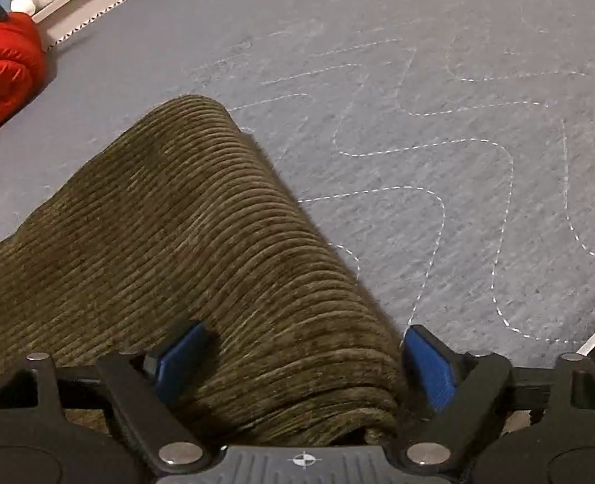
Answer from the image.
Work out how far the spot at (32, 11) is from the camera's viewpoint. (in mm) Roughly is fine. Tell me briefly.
Around 1060mm.
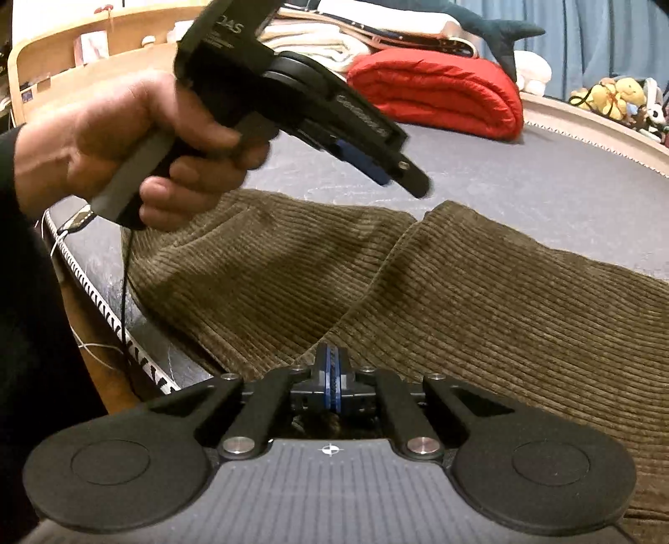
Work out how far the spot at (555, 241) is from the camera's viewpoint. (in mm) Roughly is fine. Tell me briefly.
Around 342mm.
